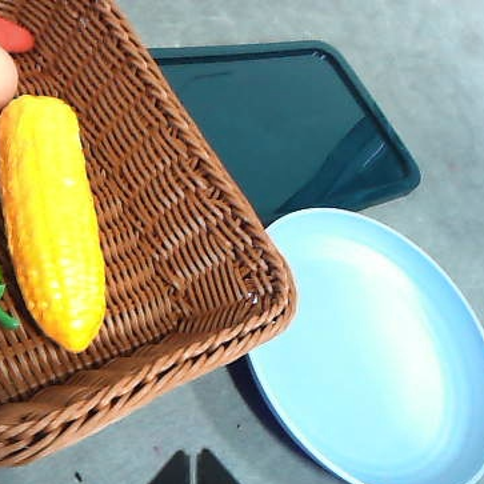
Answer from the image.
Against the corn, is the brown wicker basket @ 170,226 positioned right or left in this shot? Right
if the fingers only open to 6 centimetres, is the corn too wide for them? Nope
